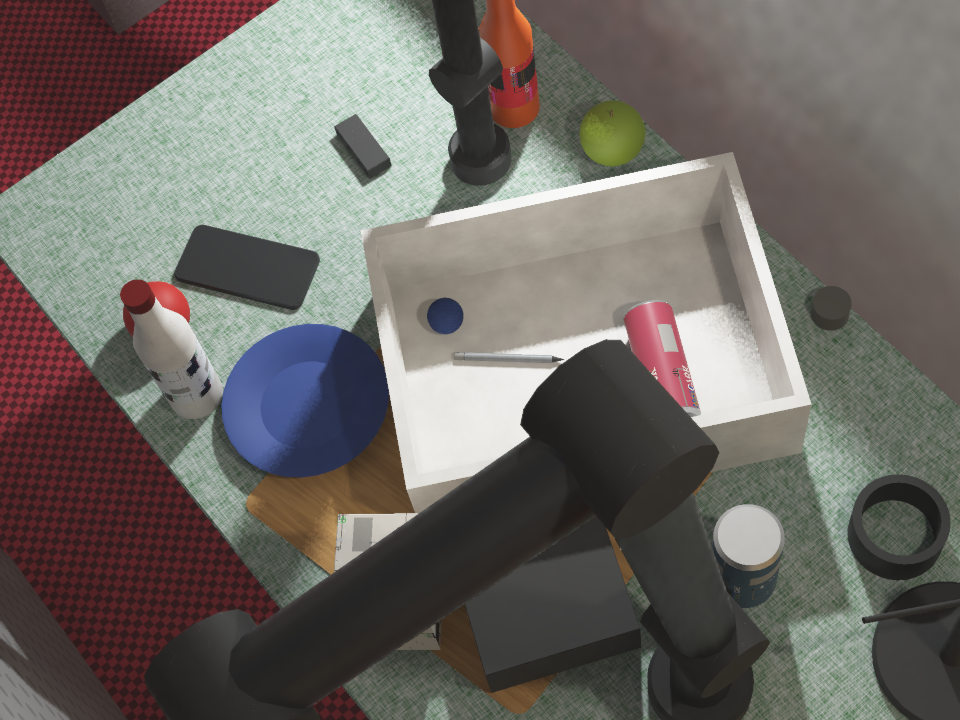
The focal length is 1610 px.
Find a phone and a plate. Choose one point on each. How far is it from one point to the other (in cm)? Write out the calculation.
Phone: pixel (247, 267), depth ≈ 182.2 cm
Plate: pixel (305, 400), depth ≈ 174.2 cm
Gap across the image ≈ 16.6 cm
Depth gap = 182.2 − 174.2 = 8.0 cm
Distance = √(gap across the image² + depth gap²) = √(16.6² + 8.0²) = 18.4 cm
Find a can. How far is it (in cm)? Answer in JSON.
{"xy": [662, 350], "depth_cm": 166.9}
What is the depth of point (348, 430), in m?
1.718
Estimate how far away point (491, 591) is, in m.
1.563
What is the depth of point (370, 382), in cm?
173.4
